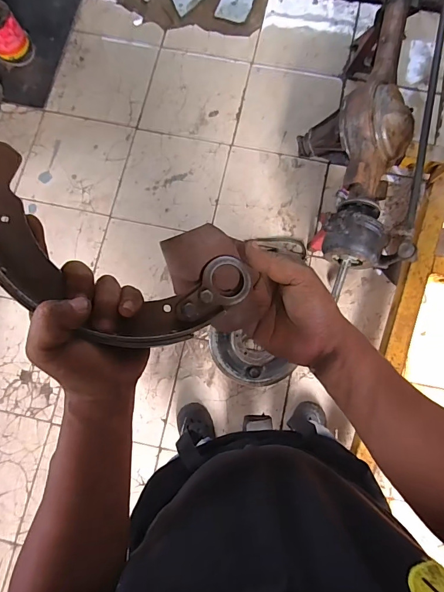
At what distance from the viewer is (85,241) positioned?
4.945 feet

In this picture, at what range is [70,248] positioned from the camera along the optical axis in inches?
59.28

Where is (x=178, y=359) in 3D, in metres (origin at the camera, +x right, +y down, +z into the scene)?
(-0.158, 0.239, 1.368)

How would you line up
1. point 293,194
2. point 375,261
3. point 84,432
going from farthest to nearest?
point 293,194 → point 375,261 → point 84,432

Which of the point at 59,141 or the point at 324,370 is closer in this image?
the point at 324,370

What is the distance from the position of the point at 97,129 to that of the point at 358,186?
1.110m

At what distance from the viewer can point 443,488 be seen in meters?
0.285

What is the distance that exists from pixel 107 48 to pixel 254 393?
1577 millimetres

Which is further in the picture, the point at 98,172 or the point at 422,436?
the point at 98,172

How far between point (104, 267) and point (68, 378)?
1.277 metres

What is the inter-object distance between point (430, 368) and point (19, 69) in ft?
6.771

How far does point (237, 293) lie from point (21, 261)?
172 millimetres

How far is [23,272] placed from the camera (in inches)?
11.06

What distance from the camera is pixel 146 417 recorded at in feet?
4.350

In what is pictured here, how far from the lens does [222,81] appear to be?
161.1cm

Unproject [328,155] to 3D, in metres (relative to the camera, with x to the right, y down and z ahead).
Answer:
(0.385, -0.500, 1.342)

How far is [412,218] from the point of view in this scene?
0.974 m

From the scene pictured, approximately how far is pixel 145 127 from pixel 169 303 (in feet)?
4.871

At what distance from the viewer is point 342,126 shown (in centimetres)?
113.1

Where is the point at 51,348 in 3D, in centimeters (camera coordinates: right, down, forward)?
(-11.4, 3.6, 25.4)

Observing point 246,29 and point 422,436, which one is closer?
point 422,436

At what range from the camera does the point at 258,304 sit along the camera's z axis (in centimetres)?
34.6

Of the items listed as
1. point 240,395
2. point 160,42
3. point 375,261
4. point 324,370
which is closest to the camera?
point 324,370
